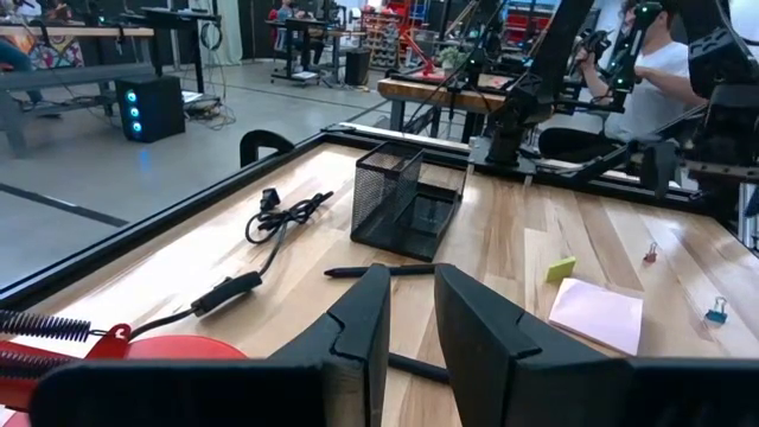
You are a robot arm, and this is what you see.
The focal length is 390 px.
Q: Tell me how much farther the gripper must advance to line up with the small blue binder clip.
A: 227 millimetres
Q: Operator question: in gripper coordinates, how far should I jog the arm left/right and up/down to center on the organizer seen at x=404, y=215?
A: right by 19 millimetres; down by 118 millimetres
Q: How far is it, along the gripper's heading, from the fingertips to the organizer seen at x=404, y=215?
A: 391 millimetres
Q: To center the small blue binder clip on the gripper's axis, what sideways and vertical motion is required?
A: right by 320 millimetres; down by 164 millimetres
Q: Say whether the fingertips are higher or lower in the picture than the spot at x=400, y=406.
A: higher
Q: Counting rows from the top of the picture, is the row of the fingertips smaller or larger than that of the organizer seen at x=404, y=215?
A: larger
